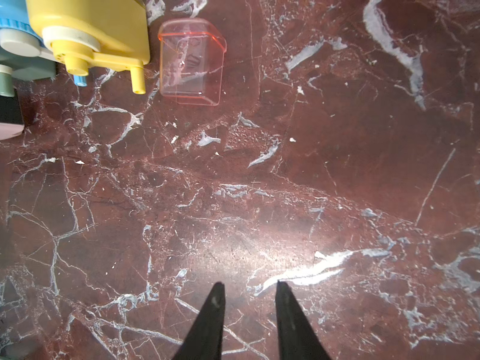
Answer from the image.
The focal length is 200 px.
fingers to the marble located at (x=340, y=187) forward along the approach axis (centimetres) = 9.2
distance, fingertips to the yellow sharpener located at (x=91, y=28) (centimetres) = 20.8
lateral correction for the marble located at (x=340, y=187) = right
